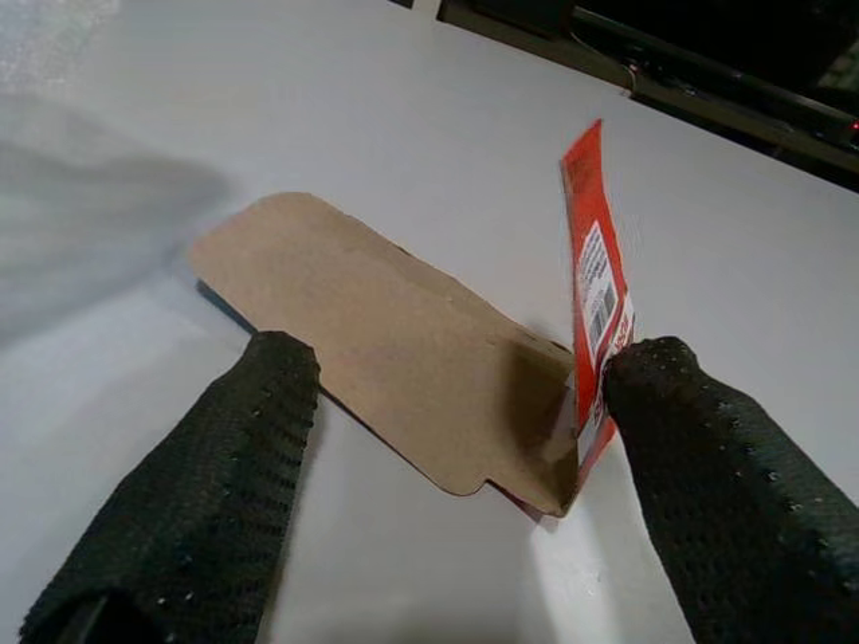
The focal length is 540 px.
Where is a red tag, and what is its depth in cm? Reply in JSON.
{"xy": [604, 315], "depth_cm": 10.8}
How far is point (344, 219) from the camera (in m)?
0.166
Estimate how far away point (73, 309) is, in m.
0.112
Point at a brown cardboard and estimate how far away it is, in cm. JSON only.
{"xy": [454, 383], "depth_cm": 12.8}
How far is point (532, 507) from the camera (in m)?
0.111
